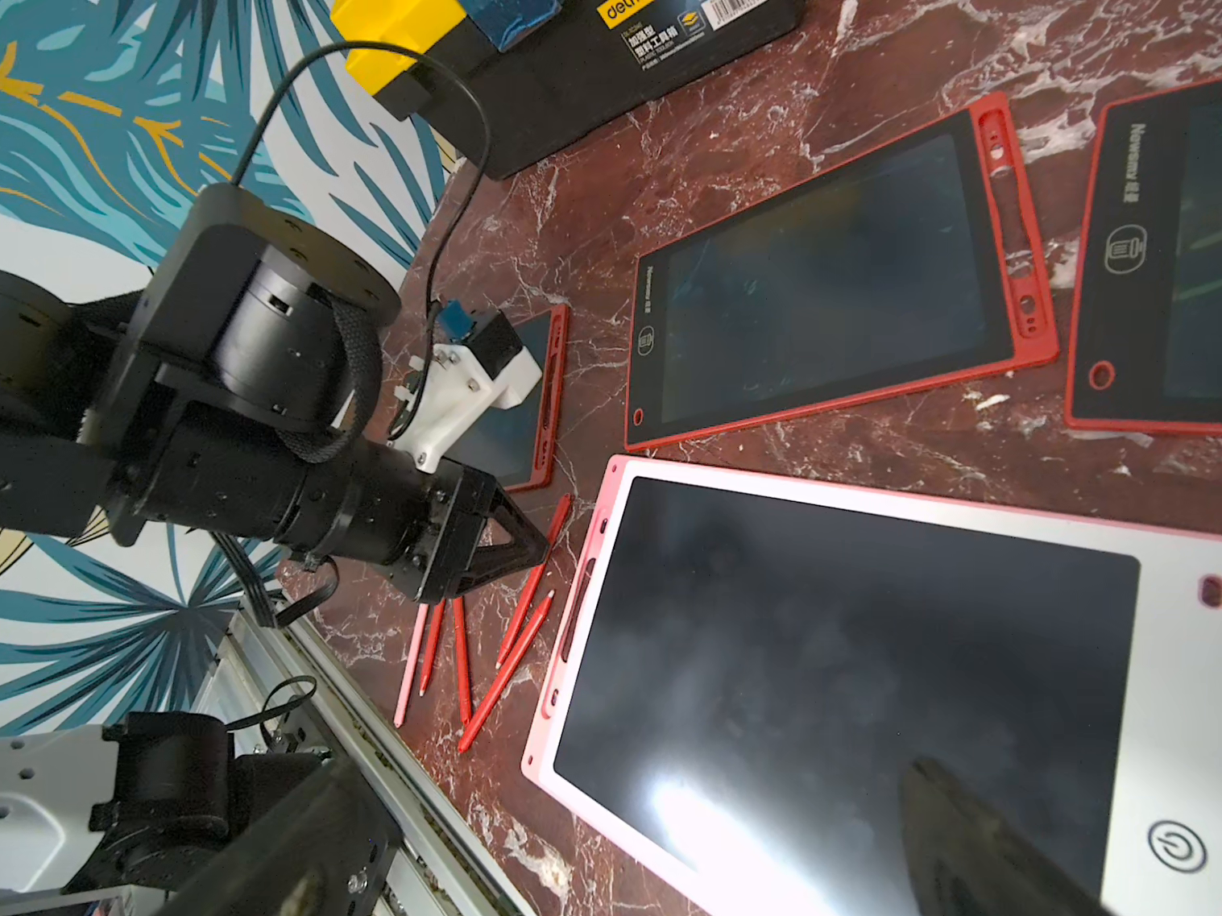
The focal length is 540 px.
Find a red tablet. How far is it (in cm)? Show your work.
Position in the image: (851, 293)
Edges: (634, 314), (1035, 224)
Apparent span = √((1035 - 634)² + (314 - 224)²) = 411 px
Actual span ≈ 22.2 cm
Depth = focal length × actual span / apparent span = 540 × 22.2 / 411 = 29.2 cm
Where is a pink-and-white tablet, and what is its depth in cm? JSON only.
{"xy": [802, 632], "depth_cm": 25.2}
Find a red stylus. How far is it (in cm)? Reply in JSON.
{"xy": [464, 699], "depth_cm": 36.9}
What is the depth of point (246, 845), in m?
0.07
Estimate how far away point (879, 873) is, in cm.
20.9
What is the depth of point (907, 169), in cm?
29.1
